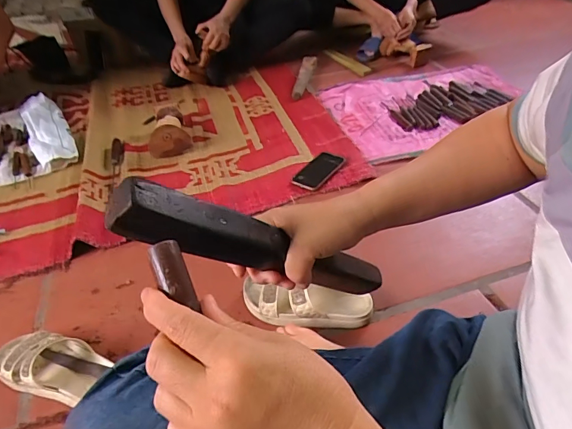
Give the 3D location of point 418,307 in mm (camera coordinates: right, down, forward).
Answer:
(231, 162, 720)

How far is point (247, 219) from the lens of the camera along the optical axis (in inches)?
13.01

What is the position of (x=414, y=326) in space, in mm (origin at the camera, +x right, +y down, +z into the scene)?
(128, 112, 413)

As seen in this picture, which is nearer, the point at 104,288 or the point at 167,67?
the point at 104,288

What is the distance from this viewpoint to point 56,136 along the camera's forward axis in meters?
1.12

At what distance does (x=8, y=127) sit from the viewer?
1.23 metres

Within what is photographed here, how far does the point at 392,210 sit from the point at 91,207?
770 mm

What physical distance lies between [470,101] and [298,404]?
48.05 inches

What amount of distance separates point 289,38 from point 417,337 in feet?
4.11

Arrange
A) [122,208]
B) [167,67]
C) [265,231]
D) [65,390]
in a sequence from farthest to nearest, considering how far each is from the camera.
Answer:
[167,67], [65,390], [265,231], [122,208]

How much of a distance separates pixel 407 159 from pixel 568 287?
854 mm

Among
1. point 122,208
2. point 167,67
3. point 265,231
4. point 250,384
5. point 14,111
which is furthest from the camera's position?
point 167,67

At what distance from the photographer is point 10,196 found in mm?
1000

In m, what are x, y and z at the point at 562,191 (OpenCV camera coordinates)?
(0.173, -0.015, 0.257)

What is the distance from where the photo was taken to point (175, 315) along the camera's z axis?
0.756 ft

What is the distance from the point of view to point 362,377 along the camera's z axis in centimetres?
33.8

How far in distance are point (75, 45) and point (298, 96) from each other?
0.95 meters

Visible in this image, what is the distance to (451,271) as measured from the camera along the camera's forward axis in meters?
0.78

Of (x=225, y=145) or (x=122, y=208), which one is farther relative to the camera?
(x=225, y=145)

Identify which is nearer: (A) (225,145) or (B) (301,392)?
(B) (301,392)

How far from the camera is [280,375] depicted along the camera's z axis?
21.3cm

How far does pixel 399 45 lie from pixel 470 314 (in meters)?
1.09

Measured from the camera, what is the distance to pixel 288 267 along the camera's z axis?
34.9 centimetres
